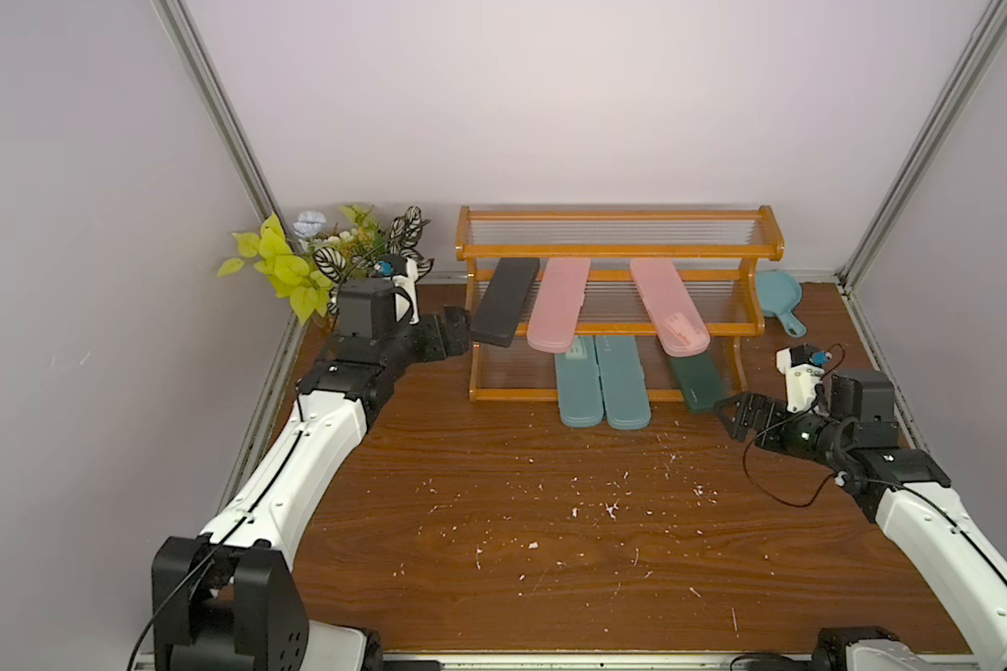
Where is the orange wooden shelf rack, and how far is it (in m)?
(665, 302), 0.960 m
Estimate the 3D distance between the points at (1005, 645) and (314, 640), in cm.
57.6
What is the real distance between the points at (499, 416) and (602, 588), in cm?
33.3
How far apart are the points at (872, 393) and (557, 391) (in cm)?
51.4
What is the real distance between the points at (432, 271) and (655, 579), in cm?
59.0
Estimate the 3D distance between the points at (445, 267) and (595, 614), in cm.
57.8
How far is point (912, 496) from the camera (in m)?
0.544
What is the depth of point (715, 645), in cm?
79.1
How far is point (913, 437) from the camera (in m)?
1.045
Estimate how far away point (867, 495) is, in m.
0.586
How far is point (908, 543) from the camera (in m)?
0.537
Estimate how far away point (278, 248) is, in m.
0.947
